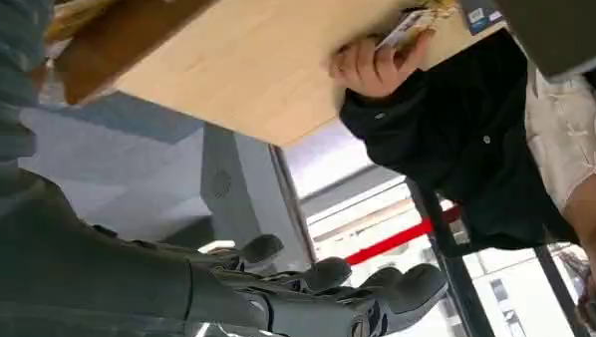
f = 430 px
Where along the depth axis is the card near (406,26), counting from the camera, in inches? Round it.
~20 in

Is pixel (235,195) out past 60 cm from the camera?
yes

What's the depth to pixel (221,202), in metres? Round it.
~1.47 m

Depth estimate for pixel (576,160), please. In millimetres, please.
~677 mm

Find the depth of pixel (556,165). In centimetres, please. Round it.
~69 cm

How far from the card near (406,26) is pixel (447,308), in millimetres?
~3252 mm

